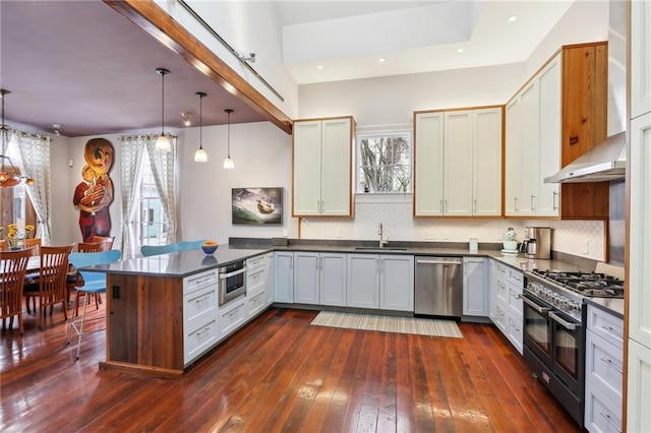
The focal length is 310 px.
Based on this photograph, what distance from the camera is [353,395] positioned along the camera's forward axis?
2.40 metres

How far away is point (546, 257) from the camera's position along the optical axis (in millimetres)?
3598

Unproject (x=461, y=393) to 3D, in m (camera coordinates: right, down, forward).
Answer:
(1.07, 1.40, 2.42)

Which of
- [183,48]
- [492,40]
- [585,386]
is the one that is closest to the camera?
[585,386]

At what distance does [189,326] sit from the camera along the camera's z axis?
2.71 meters

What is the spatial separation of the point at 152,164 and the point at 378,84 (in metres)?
4.20

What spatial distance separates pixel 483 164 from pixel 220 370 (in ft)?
13.1

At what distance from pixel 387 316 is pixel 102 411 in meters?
3.18

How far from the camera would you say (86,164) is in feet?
20.0

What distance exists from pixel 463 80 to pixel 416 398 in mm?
4216

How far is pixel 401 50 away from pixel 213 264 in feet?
11.5

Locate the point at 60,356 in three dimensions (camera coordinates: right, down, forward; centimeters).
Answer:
(-263, 139, 306)

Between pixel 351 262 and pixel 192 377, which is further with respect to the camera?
pixel 351 262

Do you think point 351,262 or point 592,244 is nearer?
point 592,244

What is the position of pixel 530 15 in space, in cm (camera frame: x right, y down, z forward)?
(223, -218, 335)

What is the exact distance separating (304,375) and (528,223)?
12.0 feet

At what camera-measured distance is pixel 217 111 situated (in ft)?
15.1

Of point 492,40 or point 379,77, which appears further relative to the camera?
point 379,77

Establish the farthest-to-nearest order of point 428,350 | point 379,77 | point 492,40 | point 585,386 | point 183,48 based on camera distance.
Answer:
point 379,77 > point 492,40 > point 428,350 > point 183,48 > point 585,386

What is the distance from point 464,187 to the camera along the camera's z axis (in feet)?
13.9

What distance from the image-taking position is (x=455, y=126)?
13.9ft

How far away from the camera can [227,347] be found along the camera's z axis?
3268 mm

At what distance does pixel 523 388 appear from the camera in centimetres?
250
